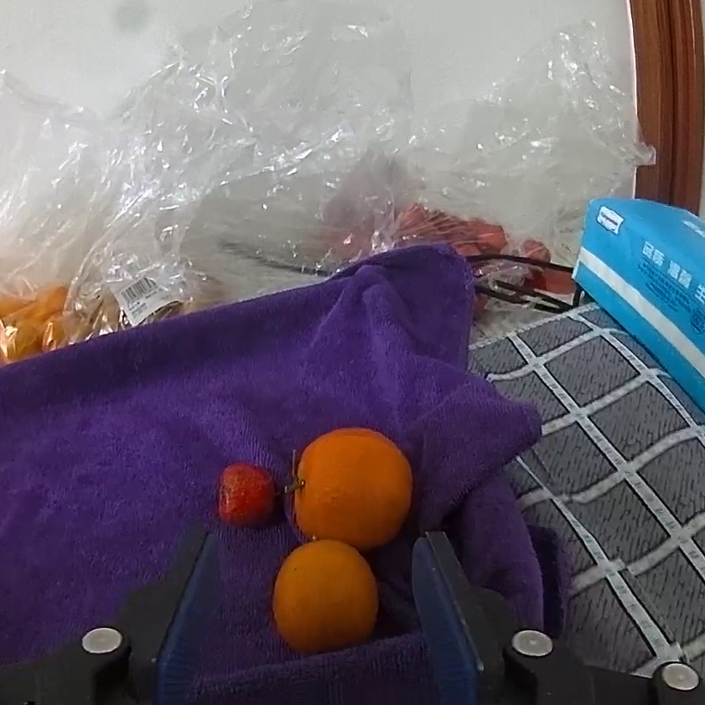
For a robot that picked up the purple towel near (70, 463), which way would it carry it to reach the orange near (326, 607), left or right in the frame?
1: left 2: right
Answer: 2
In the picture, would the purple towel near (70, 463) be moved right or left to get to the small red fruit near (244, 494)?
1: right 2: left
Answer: 1
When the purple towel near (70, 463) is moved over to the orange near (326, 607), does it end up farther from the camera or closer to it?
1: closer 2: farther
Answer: 1
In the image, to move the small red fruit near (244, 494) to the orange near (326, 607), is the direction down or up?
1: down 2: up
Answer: 1
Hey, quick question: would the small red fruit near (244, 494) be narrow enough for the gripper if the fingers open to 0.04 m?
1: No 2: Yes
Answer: 2
